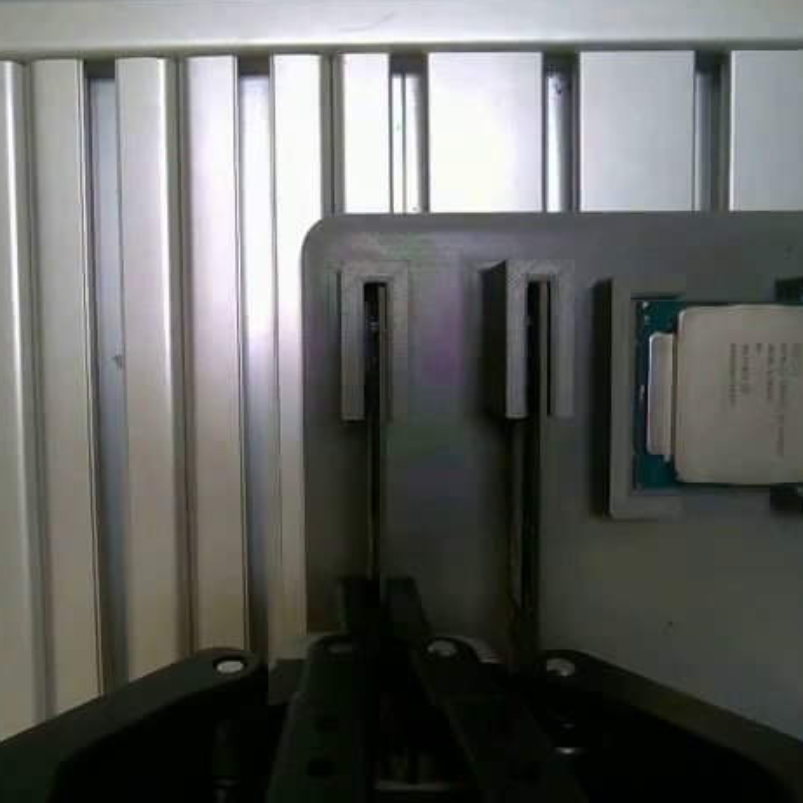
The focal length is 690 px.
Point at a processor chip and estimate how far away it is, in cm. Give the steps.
Pixel: (755, 363)
Opposite edges: (754, 305), (754, 483)
Size in pixels = 483 − 305 = 178 px
Actual size ≈ 4.1 cm
Depth = focal length × actual size / size in pixels = 690 × 4.1 / 178 = 15.9 cm
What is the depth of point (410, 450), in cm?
17.2
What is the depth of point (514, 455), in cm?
16.9
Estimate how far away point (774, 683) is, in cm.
17.4
